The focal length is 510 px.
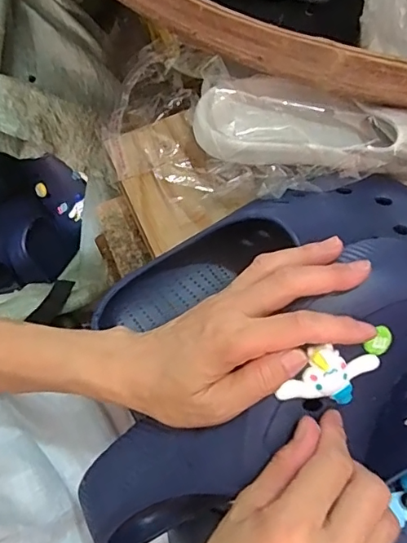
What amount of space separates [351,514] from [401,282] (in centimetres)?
13.3

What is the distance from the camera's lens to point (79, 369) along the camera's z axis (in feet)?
1.06

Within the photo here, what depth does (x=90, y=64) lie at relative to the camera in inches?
32.72

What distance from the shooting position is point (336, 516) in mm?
263

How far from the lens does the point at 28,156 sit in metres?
0.80

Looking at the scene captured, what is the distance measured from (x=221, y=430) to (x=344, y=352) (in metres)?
0.09

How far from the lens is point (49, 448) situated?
48.0 cm

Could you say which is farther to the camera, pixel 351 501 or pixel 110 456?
pixel 110 456

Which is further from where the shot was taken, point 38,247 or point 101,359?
point 38,247

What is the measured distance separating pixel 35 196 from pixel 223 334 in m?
0.67

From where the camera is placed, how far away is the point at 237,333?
28.8 cm

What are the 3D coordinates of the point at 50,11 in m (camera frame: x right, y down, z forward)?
(-0.274, -0.466, 0.858)

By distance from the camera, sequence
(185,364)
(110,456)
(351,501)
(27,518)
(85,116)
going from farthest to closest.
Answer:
(85,116)
(27,518)
(110,456)
(185,364)
(351,501)

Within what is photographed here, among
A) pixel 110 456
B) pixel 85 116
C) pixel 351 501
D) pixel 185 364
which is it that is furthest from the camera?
pixel 85 116

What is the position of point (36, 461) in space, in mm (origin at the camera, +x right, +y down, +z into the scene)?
(-139, 156, 437)

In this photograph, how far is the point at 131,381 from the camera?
0.31 meters

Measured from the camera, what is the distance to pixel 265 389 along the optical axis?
293mm

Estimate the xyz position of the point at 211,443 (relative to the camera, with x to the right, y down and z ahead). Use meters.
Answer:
(0.004, 0.101, 0.314)

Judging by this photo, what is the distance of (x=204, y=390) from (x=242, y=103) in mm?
214

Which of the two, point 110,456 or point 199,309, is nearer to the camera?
point 199,309

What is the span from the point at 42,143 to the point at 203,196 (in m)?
0.42

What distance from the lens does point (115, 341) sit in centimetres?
33.4

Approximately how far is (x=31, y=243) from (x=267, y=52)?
1.902 ft
